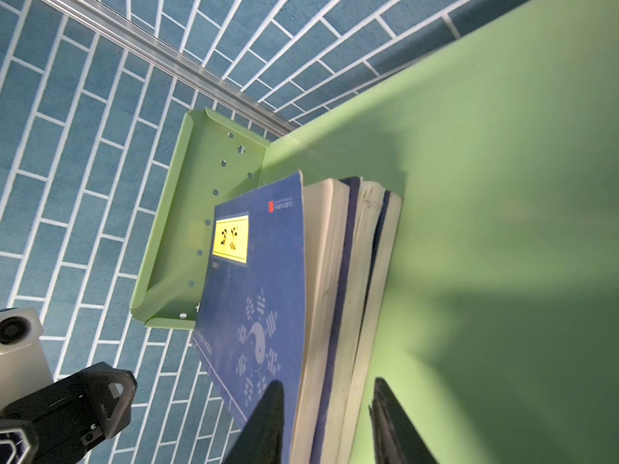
Prompt: How far is the surface at 563,359 from where the picture was taken? Give it in centimetres.
Response: 7.1 cm

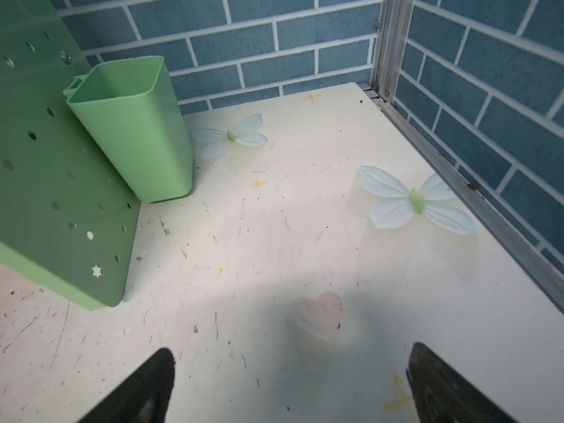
Prompt: How far is the surface at 201,292 from where the picture was taken? Give it in centimetres.
Response: 18.9 cm

